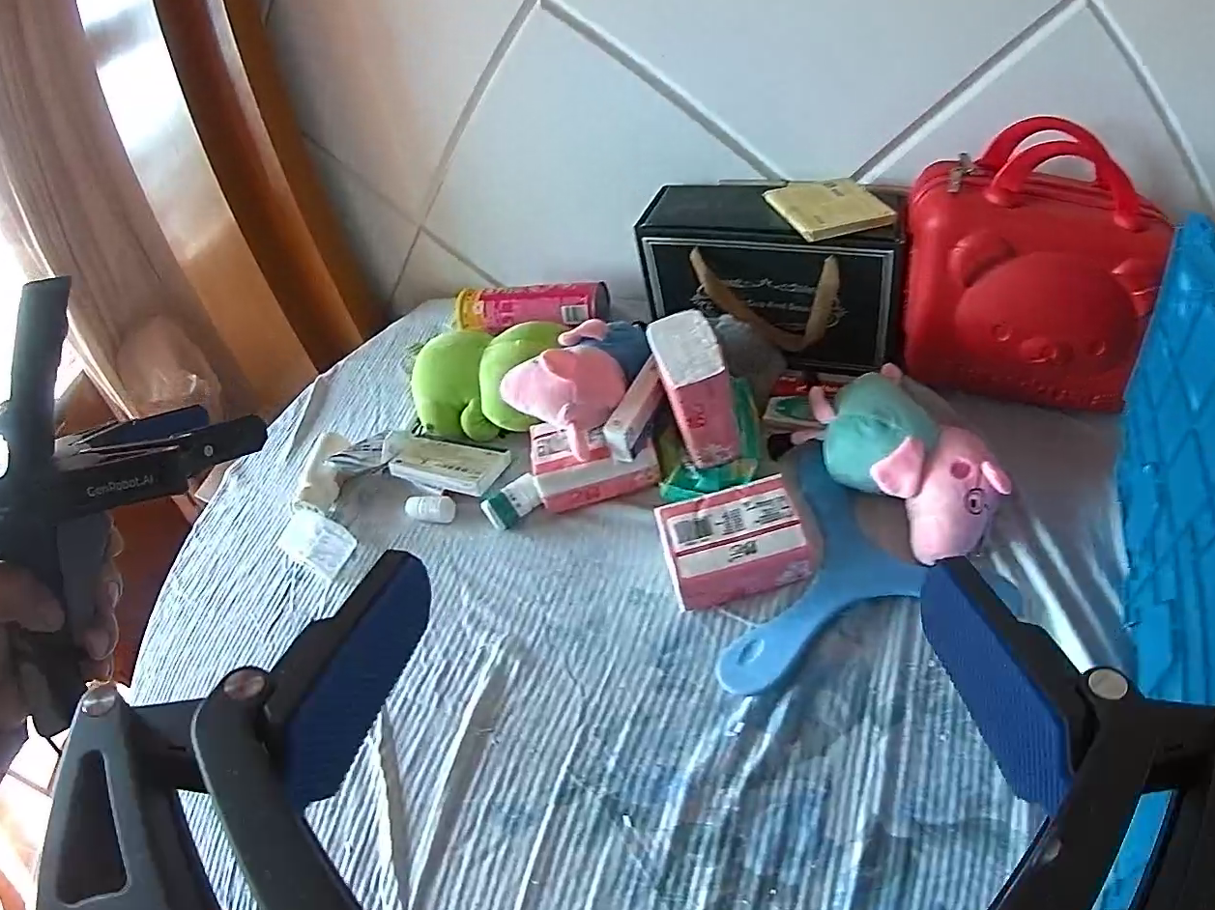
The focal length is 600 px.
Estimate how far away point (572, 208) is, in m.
0.766
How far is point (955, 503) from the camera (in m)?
0.457
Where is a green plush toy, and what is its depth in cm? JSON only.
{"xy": [458, 372], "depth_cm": 63.8}
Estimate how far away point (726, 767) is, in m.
0.380
